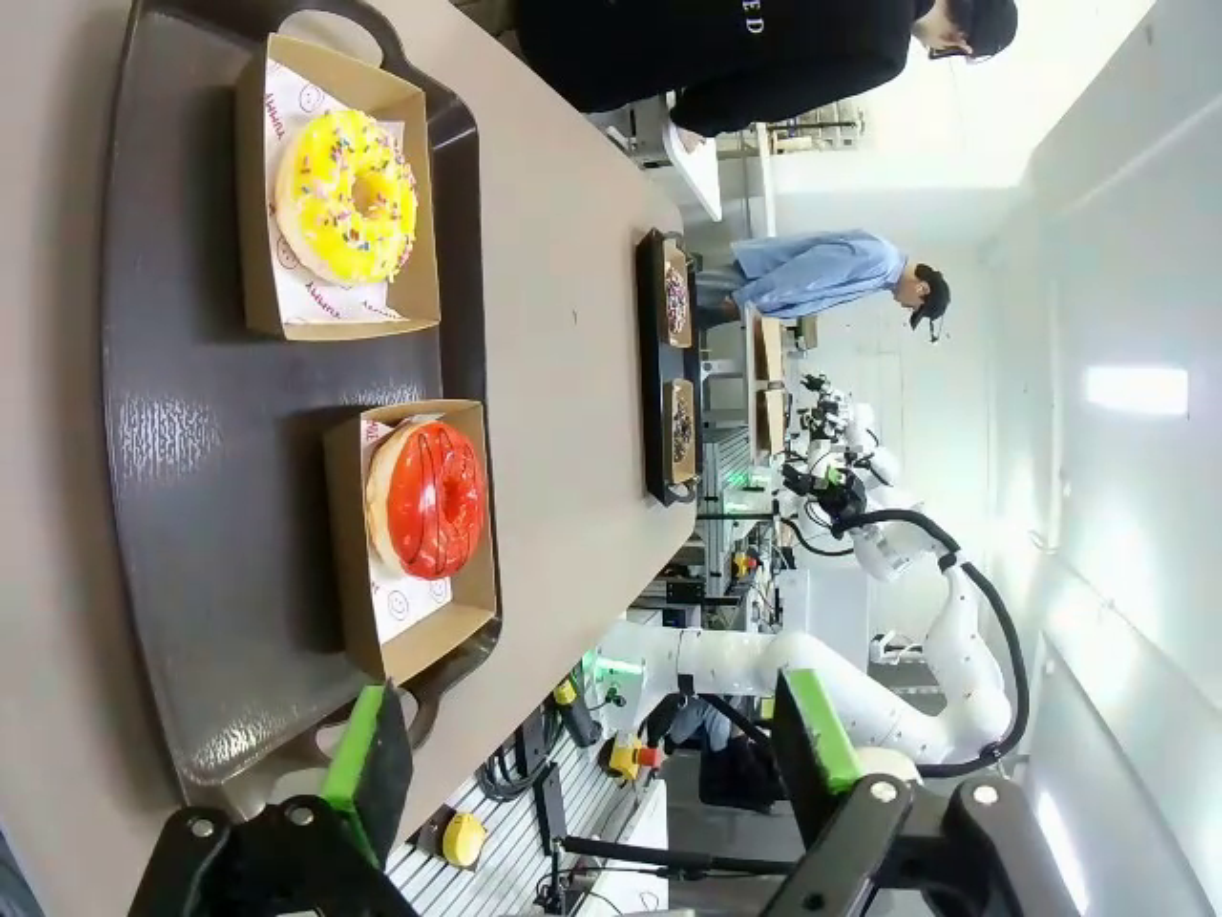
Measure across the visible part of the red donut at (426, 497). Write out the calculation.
Actual span ~ 8.6 cm
Opposite edges: (425, 425), (425, 577)
Span in the image = 577 - 425 = 152 px
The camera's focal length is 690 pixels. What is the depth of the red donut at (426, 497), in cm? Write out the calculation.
Depth = focal length * actual span / span in the image = 690 * 8.6 / 152 = 39.0 cm
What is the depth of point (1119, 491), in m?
2.780
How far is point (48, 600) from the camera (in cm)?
19.0
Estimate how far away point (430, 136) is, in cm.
42.5
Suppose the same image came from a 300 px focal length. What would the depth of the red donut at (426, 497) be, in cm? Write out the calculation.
Depth = focal length * actual span / span in the image = 300 * 8.6 / 152 = 17.0 cm
